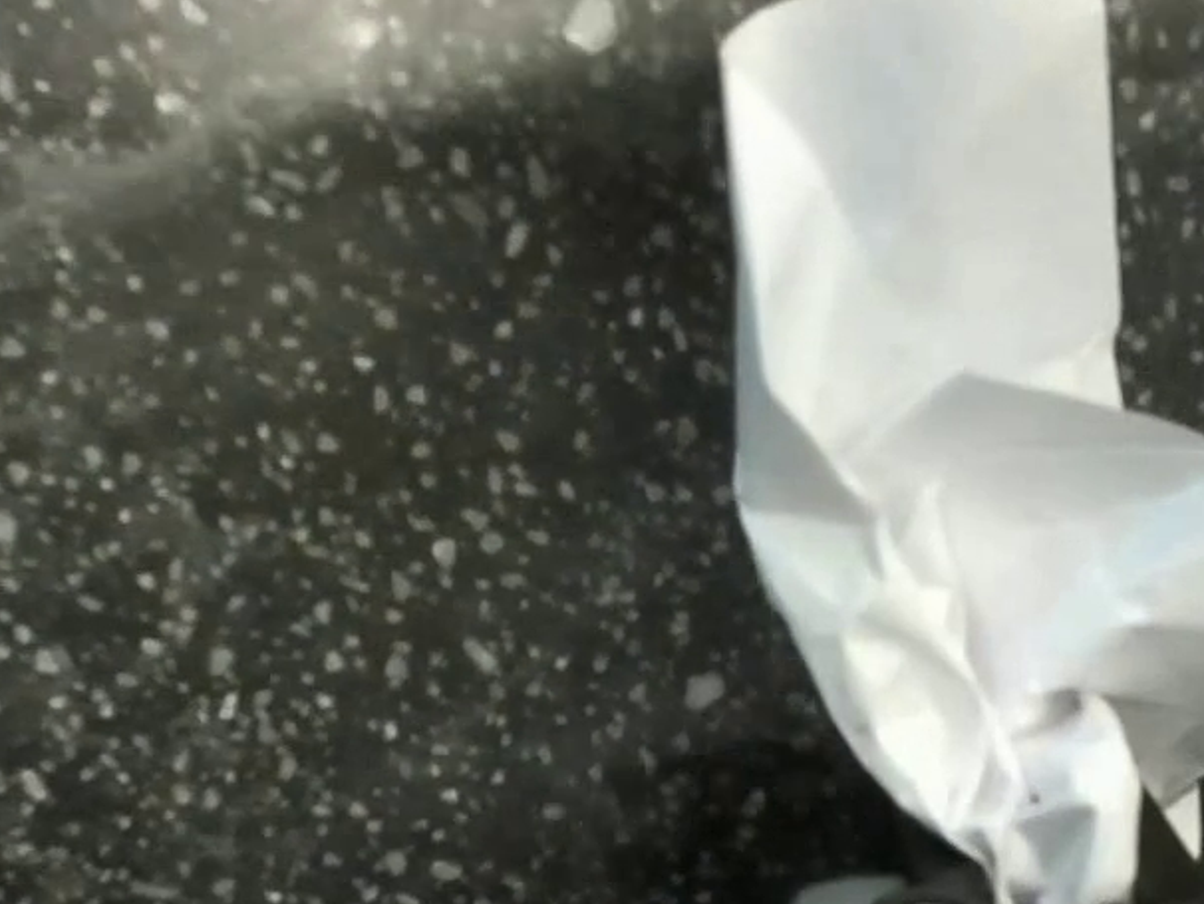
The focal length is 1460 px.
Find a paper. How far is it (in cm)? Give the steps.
Position in the image: (1081, 597)
Opposite edges: (798, 1), (1195, 784)
Size in the image = sqrt((1195 - 798)^2 + (784 - 1)^2) = 878 px
Physical size ≈ 9.1 cm
Depth = focal length * physical size / size in the image = 1460 * 9.1 / 878 = 15.1 cm
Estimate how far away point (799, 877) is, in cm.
18.3
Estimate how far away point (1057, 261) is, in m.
0.157
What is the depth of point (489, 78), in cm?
14.8
